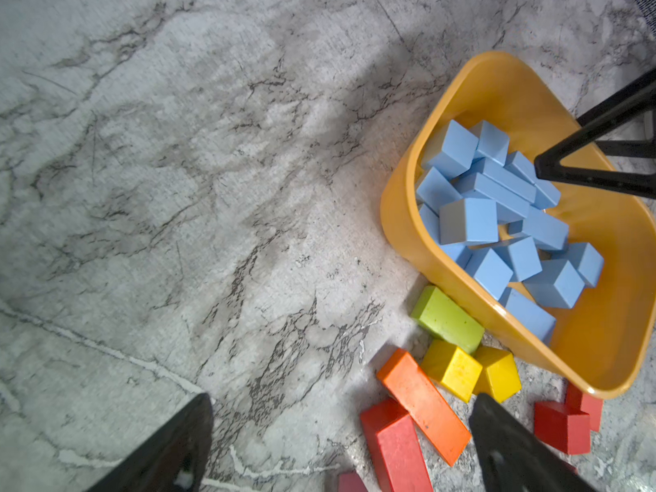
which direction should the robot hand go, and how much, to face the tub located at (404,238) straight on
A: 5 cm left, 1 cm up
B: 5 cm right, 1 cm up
B
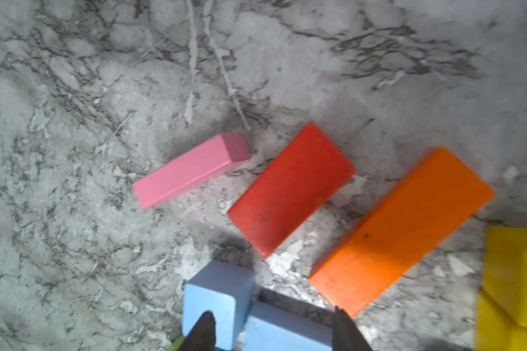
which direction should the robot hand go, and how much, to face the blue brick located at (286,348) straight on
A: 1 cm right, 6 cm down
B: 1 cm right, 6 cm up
A
